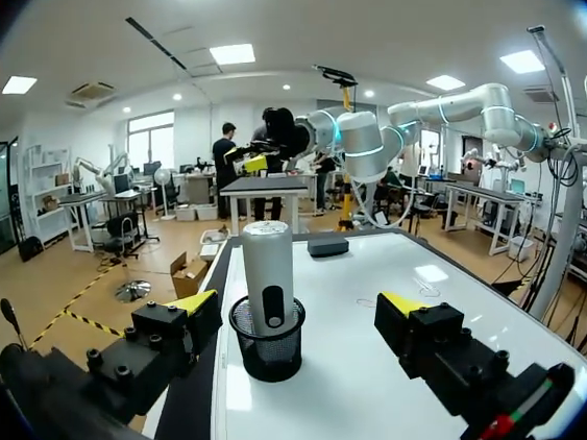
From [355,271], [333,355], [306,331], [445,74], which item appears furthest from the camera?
[445,74]

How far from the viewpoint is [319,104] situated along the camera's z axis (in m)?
4.653

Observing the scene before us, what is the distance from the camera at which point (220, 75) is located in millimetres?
3120

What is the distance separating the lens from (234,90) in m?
3.909

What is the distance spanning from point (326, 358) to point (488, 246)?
3.348m

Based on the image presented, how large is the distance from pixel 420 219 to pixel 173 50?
4854 millimetres

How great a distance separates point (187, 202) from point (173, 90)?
2.384 metres

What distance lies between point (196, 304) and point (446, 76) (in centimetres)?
435.3

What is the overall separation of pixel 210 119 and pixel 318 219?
11.853ft

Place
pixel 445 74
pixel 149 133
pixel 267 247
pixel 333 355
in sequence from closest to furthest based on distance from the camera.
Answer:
1. pixel 267 247
2. pixel 333 355
3. pixel 445 74
4. pixel 149 133

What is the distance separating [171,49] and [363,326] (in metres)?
3.378

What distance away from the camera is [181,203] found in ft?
13.660

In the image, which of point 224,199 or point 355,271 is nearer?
point 355,271

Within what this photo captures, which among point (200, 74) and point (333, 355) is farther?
point (200, 74)

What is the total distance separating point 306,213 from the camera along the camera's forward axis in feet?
13.364

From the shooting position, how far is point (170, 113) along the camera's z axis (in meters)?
4.580

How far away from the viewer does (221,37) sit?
1.918 meters

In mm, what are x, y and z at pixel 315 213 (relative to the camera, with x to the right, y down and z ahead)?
(400, -125, 4027)

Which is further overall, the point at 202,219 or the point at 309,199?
the point at 309,199

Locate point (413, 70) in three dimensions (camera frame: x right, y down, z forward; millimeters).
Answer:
(2003, -2534, 2673)

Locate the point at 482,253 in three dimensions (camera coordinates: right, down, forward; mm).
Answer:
(2425, 450, 2043)

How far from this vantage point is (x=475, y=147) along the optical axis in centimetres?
420.2

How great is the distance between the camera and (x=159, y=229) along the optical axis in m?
3.160
